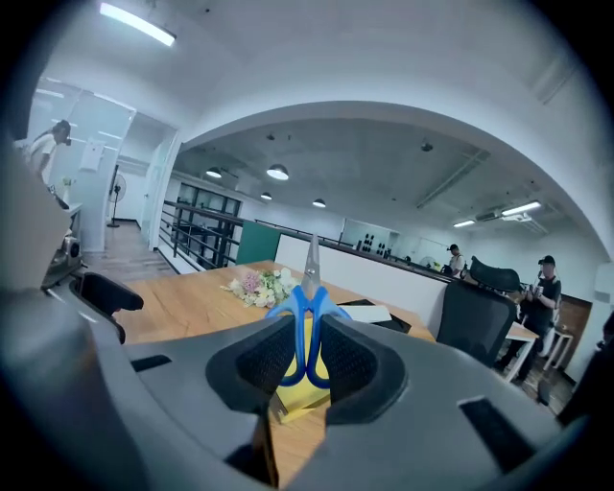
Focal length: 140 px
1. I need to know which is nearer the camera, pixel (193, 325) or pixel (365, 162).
The nearer one is pixel (193, 325).
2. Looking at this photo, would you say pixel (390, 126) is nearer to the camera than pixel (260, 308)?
No
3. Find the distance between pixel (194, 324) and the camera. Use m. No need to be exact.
Around 0.3 m.
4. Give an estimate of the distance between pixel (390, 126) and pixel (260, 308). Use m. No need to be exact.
My estimate is 3.2 m.
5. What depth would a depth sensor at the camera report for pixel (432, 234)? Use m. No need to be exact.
It's roughly 4.0 m from the lens.
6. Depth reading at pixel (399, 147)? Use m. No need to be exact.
I'd estimate 2.4 m.
